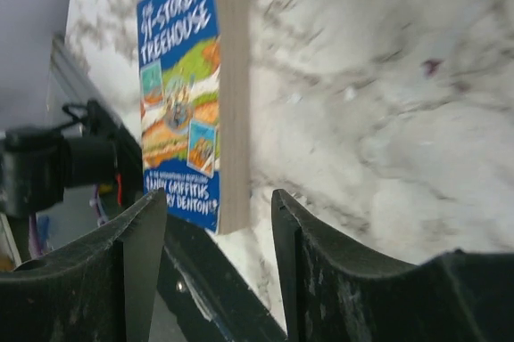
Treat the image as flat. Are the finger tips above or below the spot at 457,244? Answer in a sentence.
The finger tips appear above the spot at 457,244 in the image.
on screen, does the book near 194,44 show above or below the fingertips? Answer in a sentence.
The book near 194,44 appears above the fingertips in the photo.
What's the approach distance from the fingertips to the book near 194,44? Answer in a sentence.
The along-axis distance from the fingertips to the book near 194,44 works out to 15.4 centimetres.
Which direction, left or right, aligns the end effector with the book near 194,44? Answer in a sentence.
Relative to the end effector, the book near 194,44 falls on the left.
